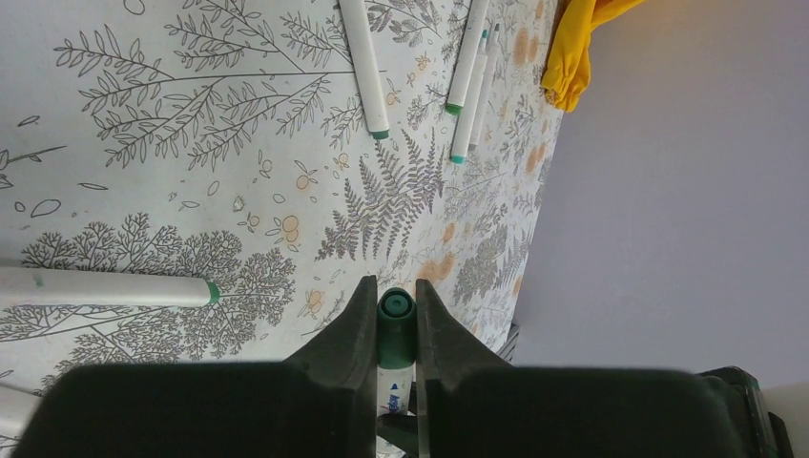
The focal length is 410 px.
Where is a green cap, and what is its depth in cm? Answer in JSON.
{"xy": [397, 304], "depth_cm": 11.8}
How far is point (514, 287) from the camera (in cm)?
70.3
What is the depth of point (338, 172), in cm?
25.0
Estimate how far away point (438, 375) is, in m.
0.066
